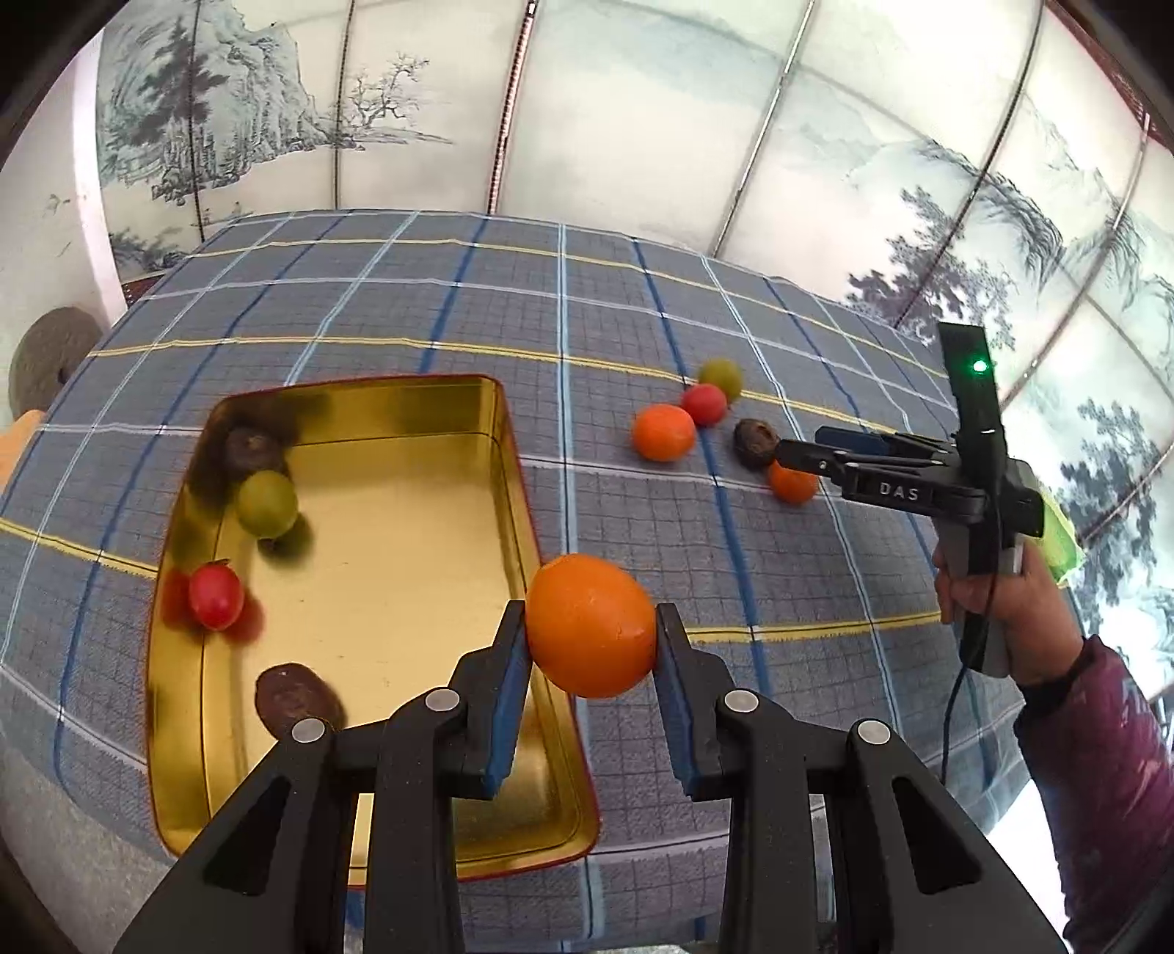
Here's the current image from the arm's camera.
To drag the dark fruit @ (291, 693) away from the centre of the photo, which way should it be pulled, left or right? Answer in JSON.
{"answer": "left"}
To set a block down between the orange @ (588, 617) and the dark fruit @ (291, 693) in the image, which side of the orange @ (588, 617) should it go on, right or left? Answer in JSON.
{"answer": "left"}
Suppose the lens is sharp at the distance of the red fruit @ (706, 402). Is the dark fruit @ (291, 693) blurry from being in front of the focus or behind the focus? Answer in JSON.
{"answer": "in front of the focus"}
